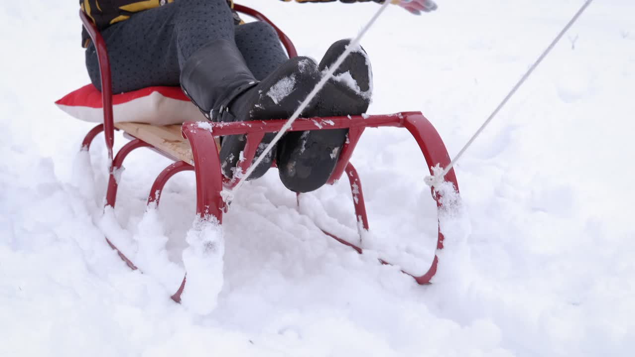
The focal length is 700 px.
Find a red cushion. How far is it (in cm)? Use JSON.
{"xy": [133, 106], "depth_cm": 155.5}
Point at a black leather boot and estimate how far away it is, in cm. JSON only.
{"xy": [332, 100], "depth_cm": 120.3}
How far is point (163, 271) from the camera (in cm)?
138.7
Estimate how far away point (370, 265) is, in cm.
146.8
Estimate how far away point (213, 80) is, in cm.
124.4
